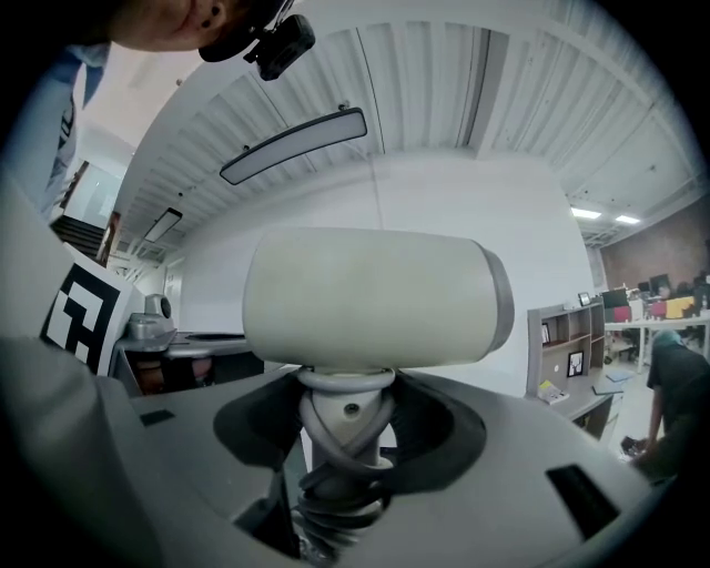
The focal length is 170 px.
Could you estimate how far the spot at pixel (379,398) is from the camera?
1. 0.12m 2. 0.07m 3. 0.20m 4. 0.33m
2. 0.07m
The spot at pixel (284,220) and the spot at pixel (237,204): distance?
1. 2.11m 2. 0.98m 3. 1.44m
2. 0.98m
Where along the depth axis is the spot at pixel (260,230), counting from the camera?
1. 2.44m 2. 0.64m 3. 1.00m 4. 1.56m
4. 1.56m
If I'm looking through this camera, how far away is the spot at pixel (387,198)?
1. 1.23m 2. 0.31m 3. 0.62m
1. 1.23m
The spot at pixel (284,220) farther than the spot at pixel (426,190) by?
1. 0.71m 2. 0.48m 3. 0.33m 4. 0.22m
3. 0.33m
